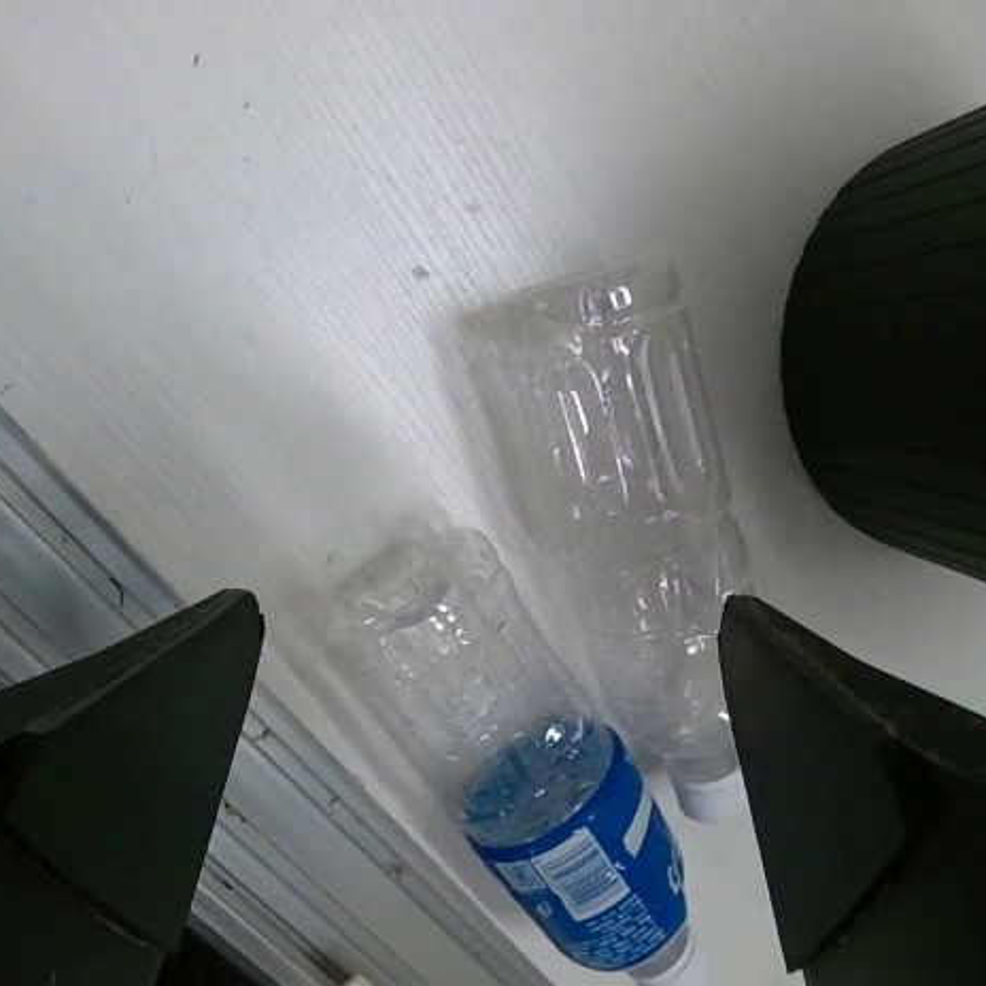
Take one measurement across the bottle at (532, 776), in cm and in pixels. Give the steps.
Physical size ≈ 6.3 cm
Opposite edges: (462, 824), (607, 727)
Size in pixels = sqrt((607 - 462)^2 + (824 - 727)^2) = 174 px
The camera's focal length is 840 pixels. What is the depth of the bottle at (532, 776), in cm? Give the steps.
Distance from the camera = focal length * physical size / size in pixels = 840 * 6.3 / 174 = 30.4 cm
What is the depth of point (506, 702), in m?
0.324
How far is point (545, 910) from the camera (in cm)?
28.8
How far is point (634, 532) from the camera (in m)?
0.280
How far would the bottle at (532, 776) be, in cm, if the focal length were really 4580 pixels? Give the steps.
Distance from the camera = focal length * physical size / size in pixels = 4580 * 6.3 / 174 = 165.8 cm
